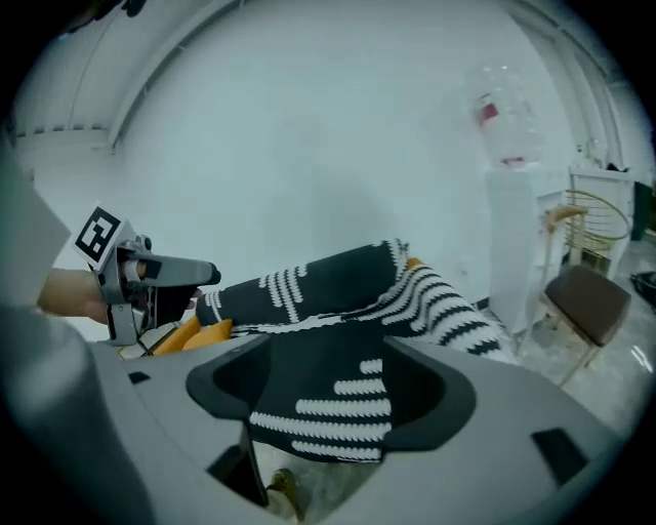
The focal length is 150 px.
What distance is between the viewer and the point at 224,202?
0.782m

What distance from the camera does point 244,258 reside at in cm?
89.9

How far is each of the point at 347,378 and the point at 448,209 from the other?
83.5cm

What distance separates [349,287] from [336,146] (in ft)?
2.145

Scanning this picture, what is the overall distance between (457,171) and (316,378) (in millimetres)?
1064

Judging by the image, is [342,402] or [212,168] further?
[212,168]

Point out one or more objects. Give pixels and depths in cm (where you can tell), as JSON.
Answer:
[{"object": "blanket", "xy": [338, 404], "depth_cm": 37.1}, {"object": "pillow", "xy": [168, 333]}]

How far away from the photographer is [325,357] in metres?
0.557

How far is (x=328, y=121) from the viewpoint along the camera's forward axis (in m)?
0.558

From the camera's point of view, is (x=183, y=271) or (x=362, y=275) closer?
(x=183, y=271)

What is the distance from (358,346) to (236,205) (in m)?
0.923

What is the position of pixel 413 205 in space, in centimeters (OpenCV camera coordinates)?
(41.2, -25.9, 63.7)

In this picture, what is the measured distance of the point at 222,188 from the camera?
0.750 m

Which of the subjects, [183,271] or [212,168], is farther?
[212,168]

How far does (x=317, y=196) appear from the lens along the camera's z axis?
2.287 feet

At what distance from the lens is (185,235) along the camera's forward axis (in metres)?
0.927

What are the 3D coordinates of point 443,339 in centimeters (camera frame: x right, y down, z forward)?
(30.1, 19.7, 31.2)

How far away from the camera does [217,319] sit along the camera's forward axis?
3.398ft
